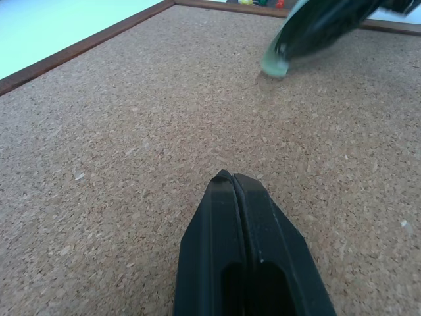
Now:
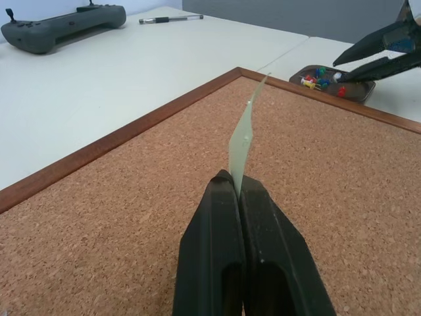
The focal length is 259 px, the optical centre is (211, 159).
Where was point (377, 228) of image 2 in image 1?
[301, 108]
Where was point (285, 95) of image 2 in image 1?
[219, 14]
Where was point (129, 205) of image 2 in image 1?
[37, 126]
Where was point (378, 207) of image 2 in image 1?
[305, 91]
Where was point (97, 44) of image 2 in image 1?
out of view
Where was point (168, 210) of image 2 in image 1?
[79, 124]
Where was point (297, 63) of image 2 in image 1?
out of view
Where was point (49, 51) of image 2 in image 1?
out of view
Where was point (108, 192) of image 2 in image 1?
[14, 119]
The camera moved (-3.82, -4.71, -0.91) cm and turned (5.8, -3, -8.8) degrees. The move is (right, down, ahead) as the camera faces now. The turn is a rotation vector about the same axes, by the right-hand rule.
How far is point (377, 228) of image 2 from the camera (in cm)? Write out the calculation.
Same point in image 1: (301, 108)
Lens distortion: small
Corrected for the turn = (301, 108) rotated by (-5.8, 3, 8.8) degrees = (320, 149)
Parallax in y = 149 - 228 = -79 px
Pixels from centre = 149 - 159 = -10 px
Depth = (focal length × move down - pixels from centre × move ahead) / parallax = (259 × (-4.71) - (-10) × (-0.91)) / (-79) = (-1219.89 - 9.1) / (-79) = -1228.99 / (-79) = 15.6 cm
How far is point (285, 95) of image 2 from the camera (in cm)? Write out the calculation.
Same point in image 1: (219, 14)
Lens distortion: small
Corrected for the turn = (219, 14) rotated by (-5.8, 3, 8.8) degrees = (251, 50)
Parallax in y = 50 - 95 = -45 px
Pixels from centre = 50 - 159 = -109 px
Depth = (focal length × move down - pixels from centre × move ahead) / parallax = (259 × (-4.71) - (-109) × (-0.91)) / (-45) = (-1219.89 - 99.19) / (-45) = -1319.08 / (-45) = 29.3 cm
